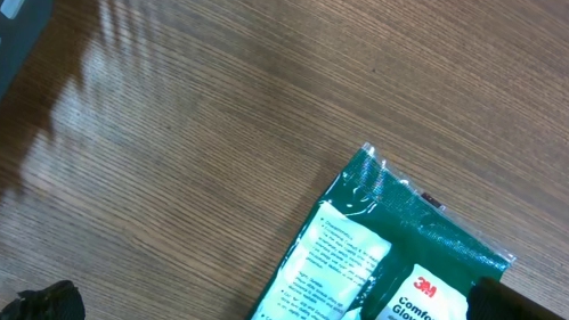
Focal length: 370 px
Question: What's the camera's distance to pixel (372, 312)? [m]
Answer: It's roughly 0.232 meters from the lens.

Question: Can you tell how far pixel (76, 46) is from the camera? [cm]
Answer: About 22.4 centimeters.

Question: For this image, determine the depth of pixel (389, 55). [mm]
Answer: That's 259 millimeters.

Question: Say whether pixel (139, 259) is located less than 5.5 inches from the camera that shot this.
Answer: No

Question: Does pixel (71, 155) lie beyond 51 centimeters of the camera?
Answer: No

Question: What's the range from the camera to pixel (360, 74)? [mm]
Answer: About 254 millimeters from the camera.

